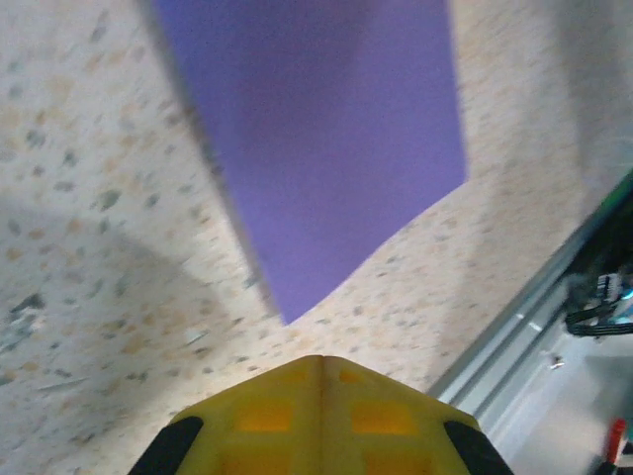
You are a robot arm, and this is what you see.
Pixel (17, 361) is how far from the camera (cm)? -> 7
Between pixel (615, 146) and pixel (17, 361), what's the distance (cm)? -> 33
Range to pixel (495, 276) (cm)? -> 19
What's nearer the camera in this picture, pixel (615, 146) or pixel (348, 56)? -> pixel (348, 56)
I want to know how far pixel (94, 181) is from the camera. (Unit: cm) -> 7
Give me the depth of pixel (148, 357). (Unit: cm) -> 9
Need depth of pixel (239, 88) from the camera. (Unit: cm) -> 9
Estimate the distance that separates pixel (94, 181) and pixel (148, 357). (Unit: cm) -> 4
